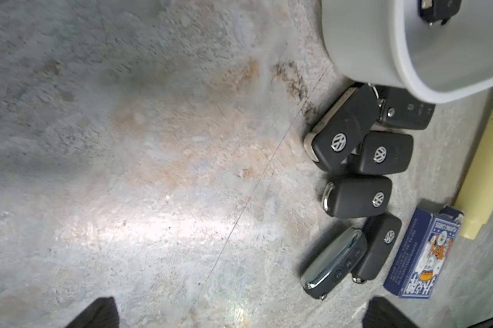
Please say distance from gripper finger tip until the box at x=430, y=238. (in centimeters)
26.2 cm
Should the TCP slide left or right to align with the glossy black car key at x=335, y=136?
right
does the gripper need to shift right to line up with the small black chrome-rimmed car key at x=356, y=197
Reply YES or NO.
YES
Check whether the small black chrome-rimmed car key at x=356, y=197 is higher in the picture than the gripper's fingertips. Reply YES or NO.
YES
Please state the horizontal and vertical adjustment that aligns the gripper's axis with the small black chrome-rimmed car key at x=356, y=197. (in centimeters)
right by 9.5 cm / down by 3.3 cm
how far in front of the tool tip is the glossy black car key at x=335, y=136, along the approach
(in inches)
4.3 in
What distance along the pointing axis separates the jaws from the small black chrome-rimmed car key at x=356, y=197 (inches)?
4.5 in
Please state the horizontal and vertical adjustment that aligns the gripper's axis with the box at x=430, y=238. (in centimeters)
right by 19.5 cm / down by 10.0 cm
